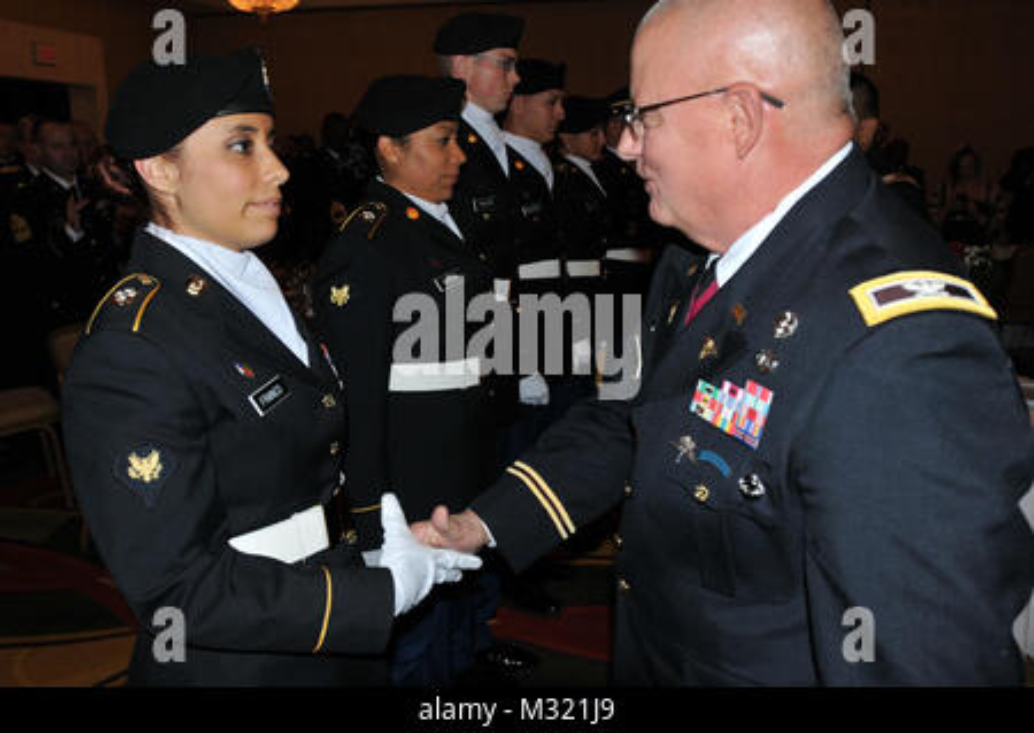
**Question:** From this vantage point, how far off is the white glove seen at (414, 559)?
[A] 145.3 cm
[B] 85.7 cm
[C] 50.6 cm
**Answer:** A

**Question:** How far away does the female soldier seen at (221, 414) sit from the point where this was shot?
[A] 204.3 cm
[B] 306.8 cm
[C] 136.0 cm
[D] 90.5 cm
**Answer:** C

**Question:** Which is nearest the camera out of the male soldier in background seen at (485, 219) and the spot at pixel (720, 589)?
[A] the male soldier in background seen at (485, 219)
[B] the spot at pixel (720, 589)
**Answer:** B

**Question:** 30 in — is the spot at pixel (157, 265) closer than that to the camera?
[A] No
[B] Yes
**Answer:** A

